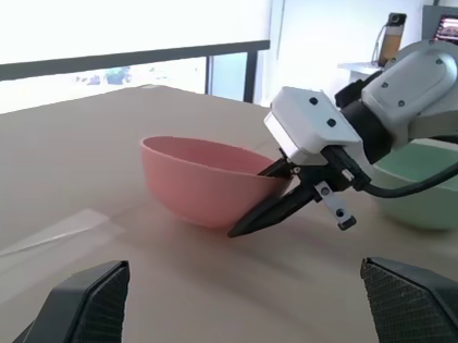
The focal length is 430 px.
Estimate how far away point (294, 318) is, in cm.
29.7
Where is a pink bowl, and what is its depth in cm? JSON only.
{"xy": [209, 182], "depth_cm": 32.4}
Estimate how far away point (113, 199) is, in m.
0.450
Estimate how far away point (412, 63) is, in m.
0.310
